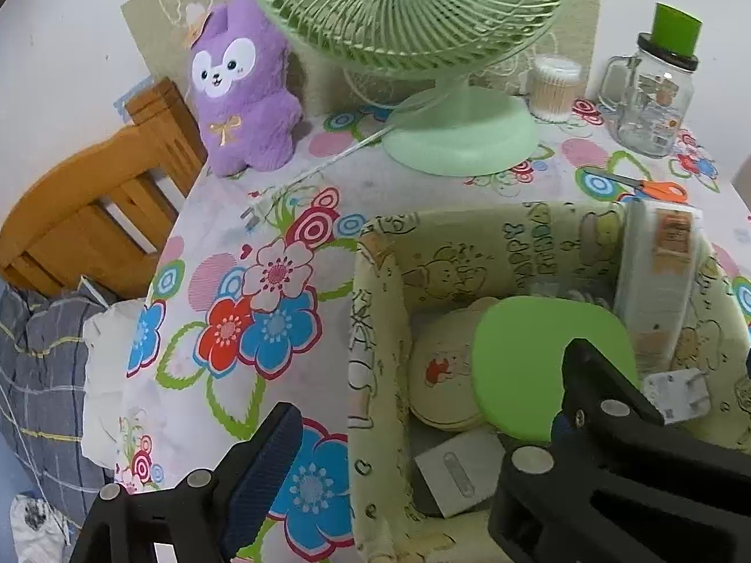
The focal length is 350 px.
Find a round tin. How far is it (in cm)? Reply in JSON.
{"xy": [446, 370], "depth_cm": 19.9}
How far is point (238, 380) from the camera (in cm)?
23.8
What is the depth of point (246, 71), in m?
0.262
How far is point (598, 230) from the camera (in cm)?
17.2
